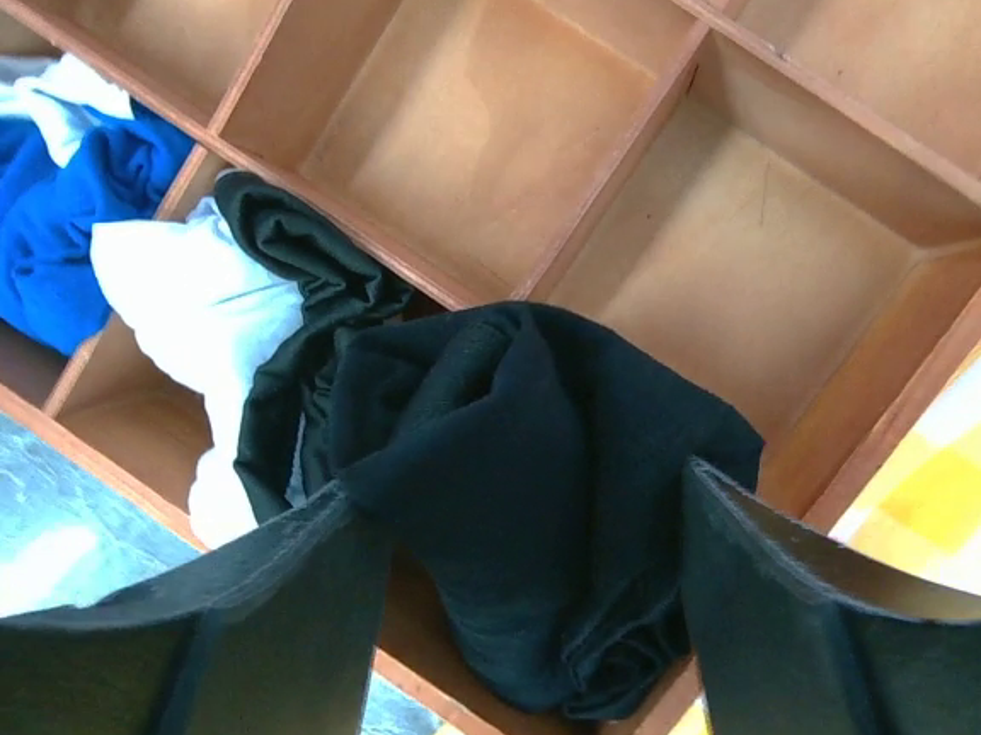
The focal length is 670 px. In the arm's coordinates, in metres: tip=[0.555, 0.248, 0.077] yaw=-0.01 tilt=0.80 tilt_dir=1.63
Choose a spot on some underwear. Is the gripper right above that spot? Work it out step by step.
Underwear: at (530, 509)
Spot straight below the gripper: (533, 467)
Offset right in the image: about 0.001 m
Offset up in the image: about -0.003 m
Image right, in the arm's axes = (cos(yaw), sin(yaw)) = (cos(-0.01), sin(-0.01)) = (1.000, -0.010)
Image up, in the arm's axes = (-sin(yaw), cos(yaw)) = (0.010, 1.000)
Move = offset right * image right + offset up * image up = 0.001 * (1.000, -0.010) + (-0.003) * (0.010, 1.000) = (0.001, -0.003) m
Goal = tip + move = (0.555, 0.248) + (0.001, -0.003) = (0.556, 0.245) m
Distance to move = sqrt(0.001^2 + (-0.003)^2) = 0.003 m
Lined up (within 0.02 m)? 0.003 < 0.02, so yes
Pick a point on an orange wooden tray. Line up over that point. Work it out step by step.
Orange wooden tray: at (445, 118)
Spot straight below the gripper: (533, 467)
Offset right in the image: about -0.029 m
Offset up in the image: about 0.093 m
Image right, in the arm's axes = (cos(yaw), sin(yaw)) = (cos(-0.01), sin(-0.01)) = (1.000, -0.010)
Image up, in the arm's axes = (-sin(yaw), cos(yaw)) = (0.010, 1.000)
Move = offset right * image right + offset up * image up = -0.029 * (1.000, -0.010) + 0.093 * (0.010, 1.000) = (-0.028, 0.093) m
Goal = tip + move = (0.555, 0.248) + (-0.028, 0.093) = (0.527, 0.341) m
Distance to move = sqrt((-0.028)^2 + 0.093^2) = 0.097 m
Lined up already (within 0.02 m)? 0.097 >= 0.02, so no
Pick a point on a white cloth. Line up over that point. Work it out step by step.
White cloth: at (196, 290)
Spot straight below the gripper: (533, 467)
Offset right in the image: about -0.080 m
Offset up in the image: about 0.041 m
Image right, in the arm's axes = (cos(yaw), sin(yaw)) = (cos(-0.01), sin(-0.01)) = (1.000, -0.010)
Image up, in the arm's axes = (-sin(yaw), cos(yaw)) = (0.010, 1.000)
Move = offset right * image right + offset up * image up = -0.080 * (1.000, -0.010) + 0.041 * (0.010, 1.000) = (-0.080, 0.042) m
Goal = tip + move = (0.555, 0.248) + (-0.080, 0.042) = (0.475, 0.290) m
Distance to move = sqrt((-0.080)^2 + 0.042^2) = 0.090 m
Lined up already (within 0.02 m)? 0.090 >= 0.02, so no
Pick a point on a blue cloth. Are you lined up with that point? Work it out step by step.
Blue cloth: at (68, 203)
Spot straight below the gripper: (533, 467)
Offset right in the image: about -0.109 m
Offset up in the image: about 0.061 m
Image right, in the arm's axes = (cos(yaw), sin(yaw)) = (cos(-0.01), sin(-0.01)) = (1.000, -0.010)
Image up, in the arm's axes = (-sin(yaw), cos(yaw)) = (0.010, 1.000)
Move = offset right * image right + offset up * image up = -0.109 * (1.000, -0.010) + 0.061 * (0.010, 1.000) = (-0.108, 0.062) m
Goal = tip + move = (0.555, 0.248) + (-0.108, 0.062) = (0.447, 0.310) m
Distance to move = sqrt((-0.108)^2 + 0.062^2) = 0.125 m
Lined up (within 0.02 m)? 0.125 >= 0.02, so no
